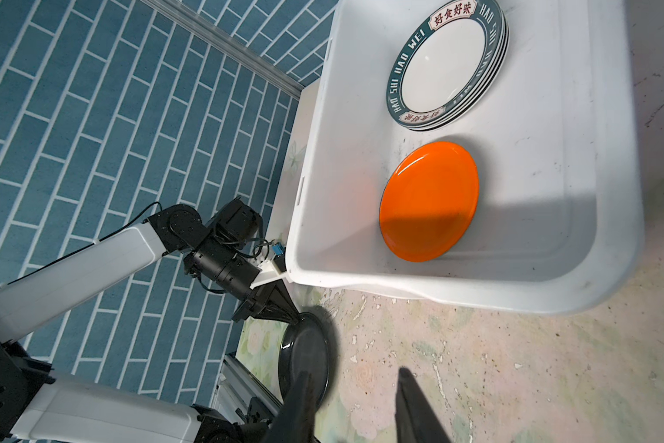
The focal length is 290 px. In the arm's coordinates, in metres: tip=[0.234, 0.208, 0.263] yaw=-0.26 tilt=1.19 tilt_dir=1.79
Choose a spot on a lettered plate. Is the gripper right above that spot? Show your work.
Lettered plate: pixel (445, 60)
Where the gripper would land: (579, 386)
Error right in the picture ≈ -0.029 m
Error up in the picture ≈ 0.385 m
Picture right, in the arm's axes = (cos(yaw), sin(yaw)) = (cos(-0.26), sin(-0.26)) = (0.966, -0.257)
Picture up, in the arm's axes = (-sin(yaw), cos(yaw)) = (0.257, 0.966)
Move = error right × picture right + error up × picture up = -0.029 × (0.966, -0.257) + 0.385 × (0.257, 0.966) = (0.071, 0.379) m
Target = tip + move = (0.234, 0.208) + (0.071, 0.379) = (0.305, 0.587) m
Distance to move = √(0.071² + 0.379²) = 0.386 m
Lined up (within 0.02 m)? 0.386 ≥ 0.02, so no
